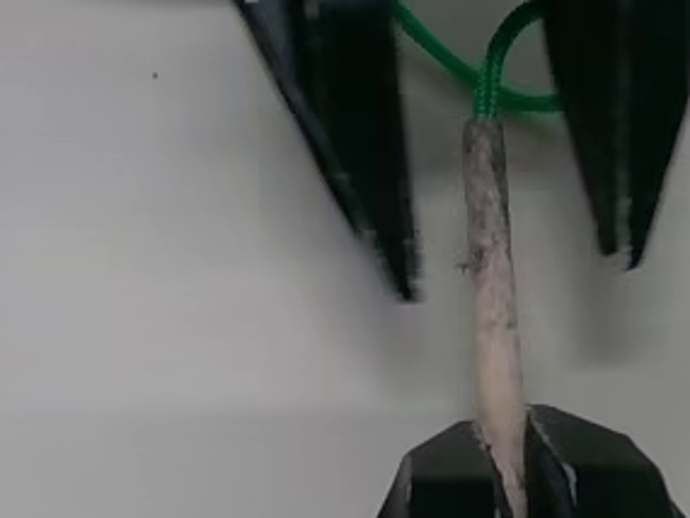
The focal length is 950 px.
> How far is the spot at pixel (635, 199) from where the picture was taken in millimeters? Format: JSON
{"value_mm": 100}
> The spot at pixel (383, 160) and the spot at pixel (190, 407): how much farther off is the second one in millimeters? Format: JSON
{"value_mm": 21}
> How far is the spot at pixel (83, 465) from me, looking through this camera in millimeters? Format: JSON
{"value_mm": 113}
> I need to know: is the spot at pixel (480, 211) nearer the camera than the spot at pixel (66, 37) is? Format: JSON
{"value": true}
